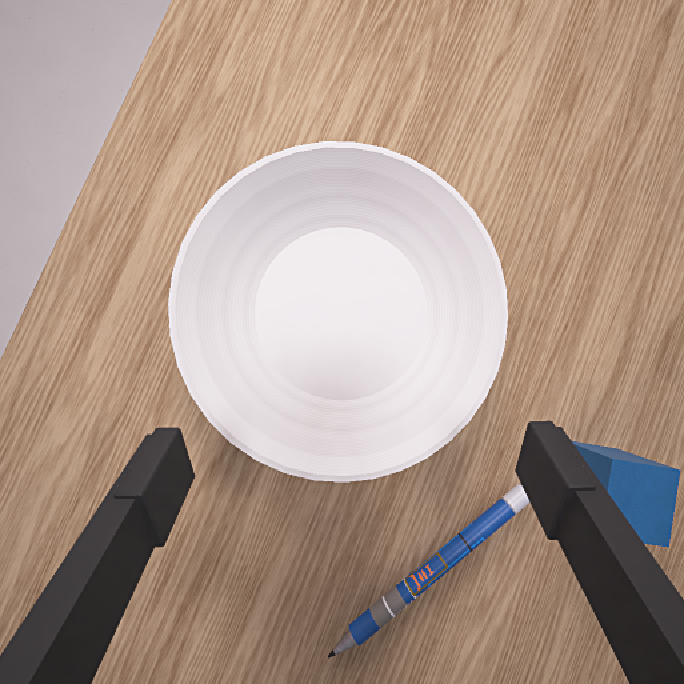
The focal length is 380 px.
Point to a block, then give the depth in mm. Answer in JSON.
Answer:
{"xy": [636, 490], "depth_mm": 186}

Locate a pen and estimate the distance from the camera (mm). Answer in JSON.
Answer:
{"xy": [432, 570], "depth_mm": 206}

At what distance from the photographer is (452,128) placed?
0.22 m

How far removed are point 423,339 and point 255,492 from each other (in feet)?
0.41

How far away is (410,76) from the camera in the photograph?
21.5cm

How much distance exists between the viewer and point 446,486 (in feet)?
0.71

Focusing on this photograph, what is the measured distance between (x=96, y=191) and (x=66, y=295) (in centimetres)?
5.6

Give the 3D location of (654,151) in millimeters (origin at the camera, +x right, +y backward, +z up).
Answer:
(197, -231, 120)

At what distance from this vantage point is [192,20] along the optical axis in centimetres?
20.3

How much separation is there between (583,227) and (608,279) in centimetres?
3.6

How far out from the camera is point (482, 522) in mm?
211

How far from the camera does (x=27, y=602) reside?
7.68 inches

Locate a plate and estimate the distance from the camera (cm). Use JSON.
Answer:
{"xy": [338, 311], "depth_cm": 20.7}

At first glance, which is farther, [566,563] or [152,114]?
[566,563]

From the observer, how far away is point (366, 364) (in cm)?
20.8

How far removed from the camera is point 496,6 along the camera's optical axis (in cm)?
22.0

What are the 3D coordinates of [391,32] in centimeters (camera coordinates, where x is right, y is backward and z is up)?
(2.8, -21.4, 17.7)

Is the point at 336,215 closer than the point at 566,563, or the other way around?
the point at 336,215

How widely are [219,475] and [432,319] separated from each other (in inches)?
5.62
